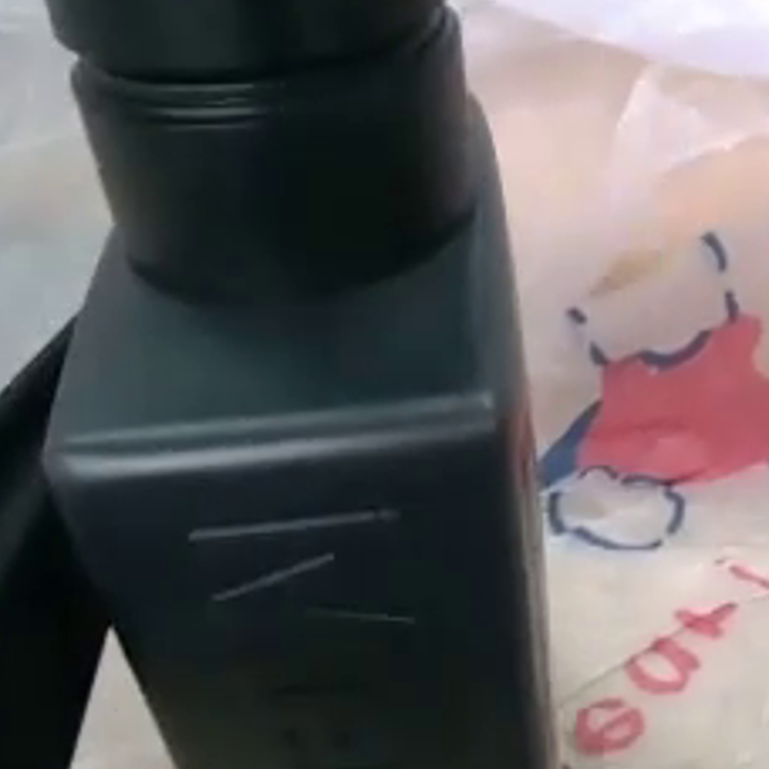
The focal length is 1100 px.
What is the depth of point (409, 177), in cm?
8.1
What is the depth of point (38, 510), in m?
0.084
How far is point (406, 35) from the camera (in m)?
0.076
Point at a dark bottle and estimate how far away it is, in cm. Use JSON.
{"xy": [291, 446], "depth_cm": 7.1}
